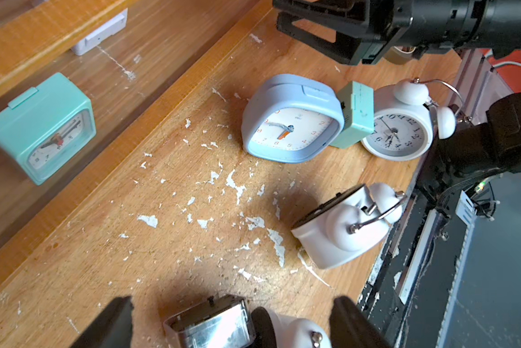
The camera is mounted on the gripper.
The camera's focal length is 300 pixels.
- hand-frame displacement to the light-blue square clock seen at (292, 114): 6.5 centimetres to the right; 2.7 centimetres down; 21.4 centimetres forward.
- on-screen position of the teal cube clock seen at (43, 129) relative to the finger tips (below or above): Above.
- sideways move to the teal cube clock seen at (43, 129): 11.9 centimetres to the left.
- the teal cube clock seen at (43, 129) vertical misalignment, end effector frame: 0.4 centimetres up.
